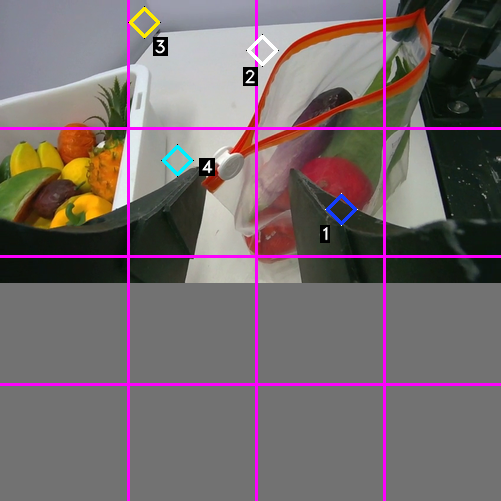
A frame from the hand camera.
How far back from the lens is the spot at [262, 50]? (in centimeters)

Approx. 65.5 centimetres

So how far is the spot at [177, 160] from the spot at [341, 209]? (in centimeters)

Approx. 42.5 centimetres

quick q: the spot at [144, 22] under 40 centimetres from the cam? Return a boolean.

False

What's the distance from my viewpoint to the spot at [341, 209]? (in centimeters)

Approx. 8.8 centimetres

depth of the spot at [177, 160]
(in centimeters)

Approx. 47.6 centimetres

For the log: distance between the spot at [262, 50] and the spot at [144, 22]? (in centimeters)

Approx. 42.0 centimetres

